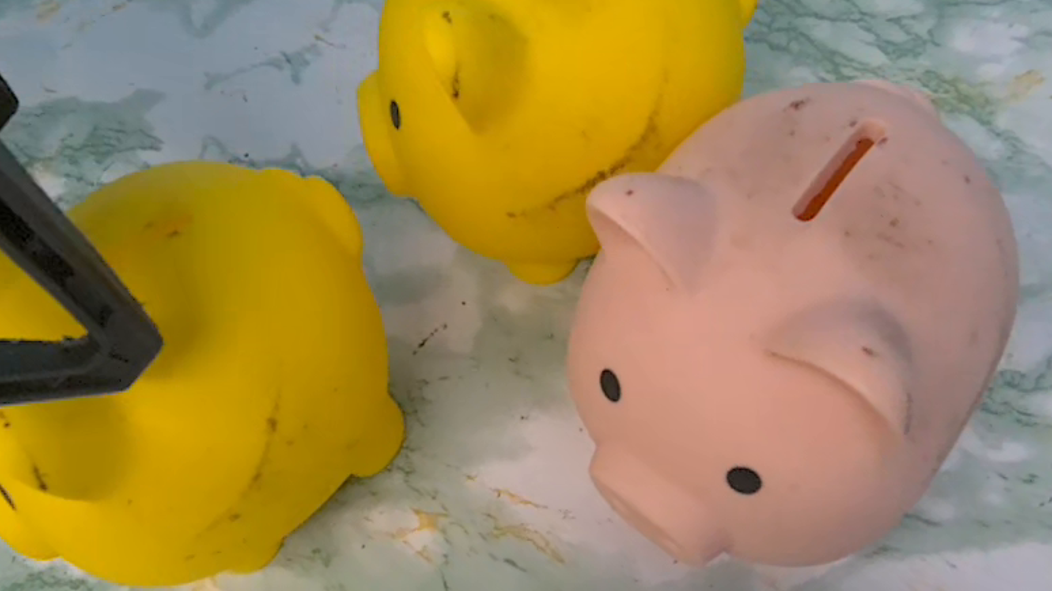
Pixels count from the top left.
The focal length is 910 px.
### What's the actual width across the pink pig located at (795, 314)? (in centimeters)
10 cm

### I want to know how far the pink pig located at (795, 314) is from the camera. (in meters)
0.19 m

